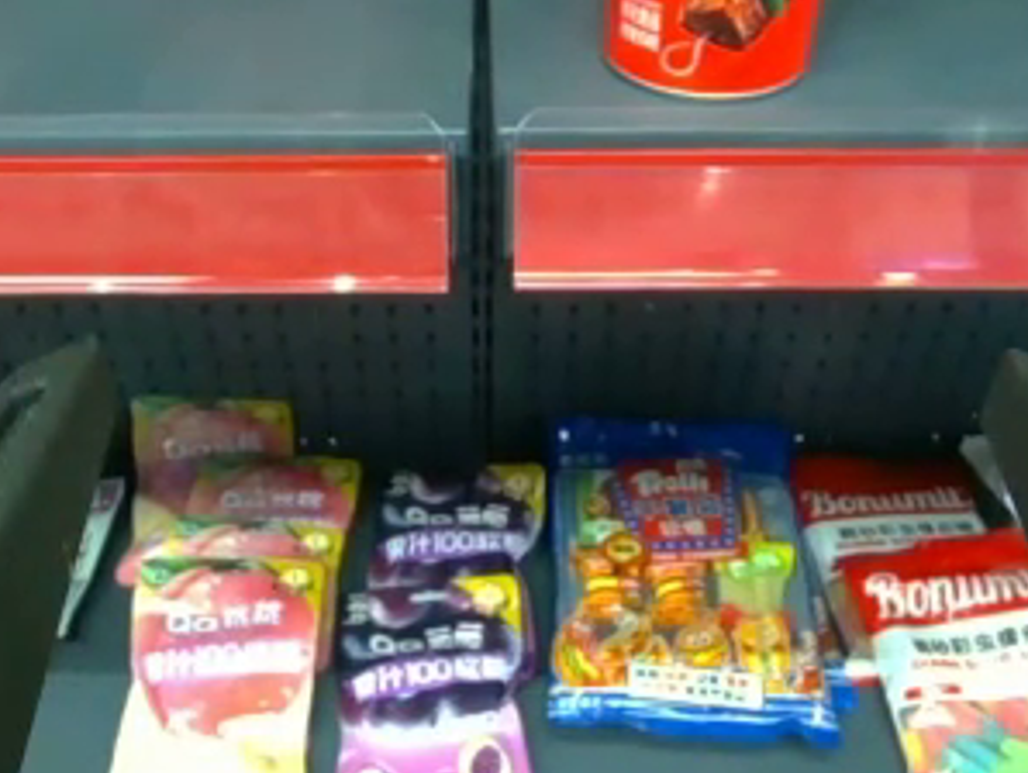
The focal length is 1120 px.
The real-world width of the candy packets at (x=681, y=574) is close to 15.4 centimetres.
